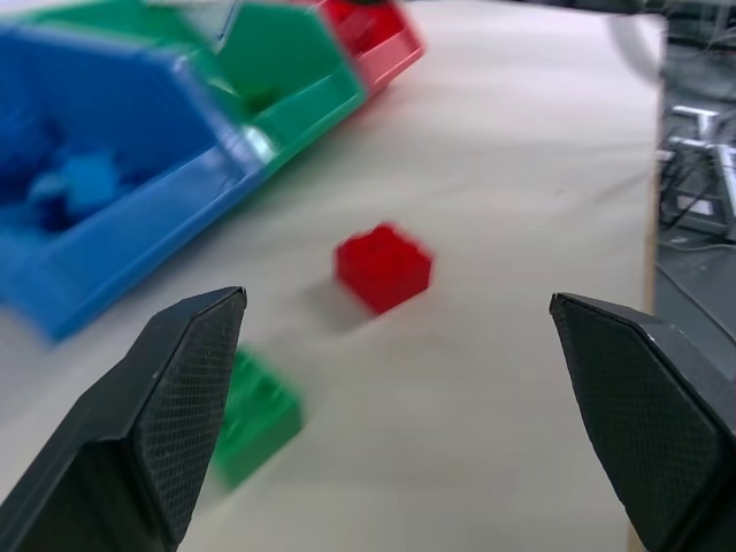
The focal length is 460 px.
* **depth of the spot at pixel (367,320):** 19.0 cm.
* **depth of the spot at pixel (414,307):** 19.6 cm.
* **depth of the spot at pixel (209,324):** 8.0 cm.
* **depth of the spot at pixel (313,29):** 29.6 cm.
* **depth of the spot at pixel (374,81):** 31.8 cm.
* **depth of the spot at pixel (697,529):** 6.0 cm.
